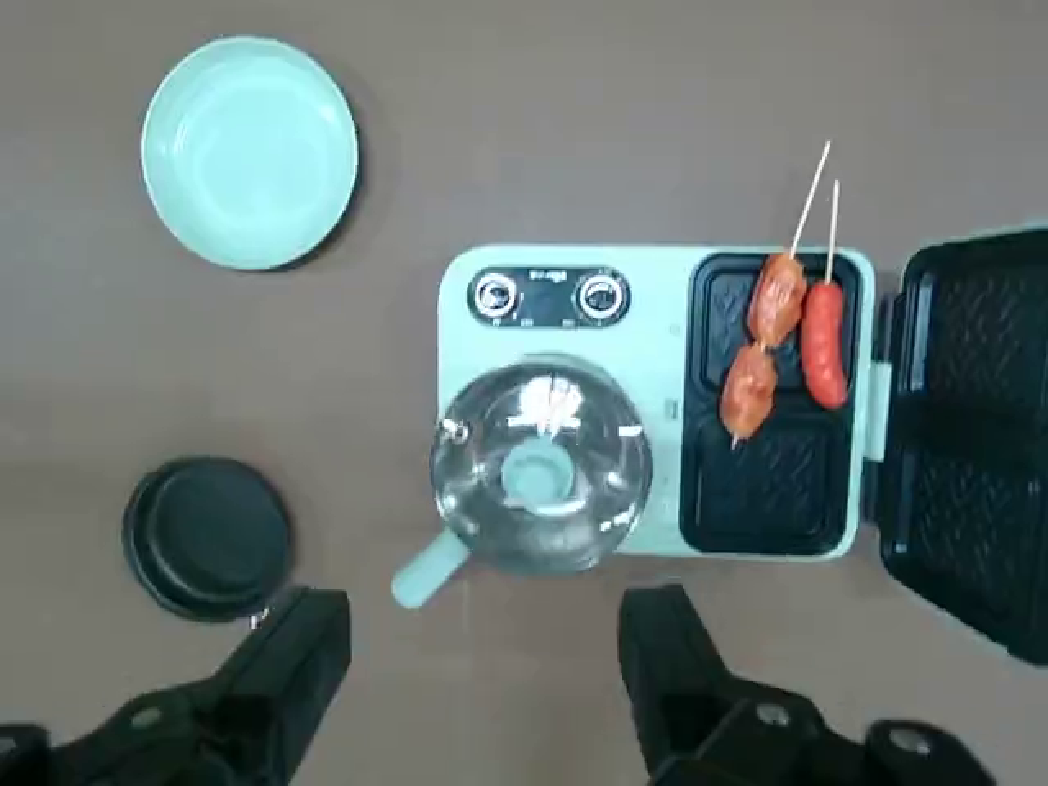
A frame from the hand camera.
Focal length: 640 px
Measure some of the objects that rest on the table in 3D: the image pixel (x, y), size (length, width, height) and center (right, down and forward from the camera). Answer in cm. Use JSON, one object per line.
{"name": "mint green plate", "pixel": [249, 148], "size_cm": [19.5, 19.0, 2.2], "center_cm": [-24.3, -21.1, 57.1]}

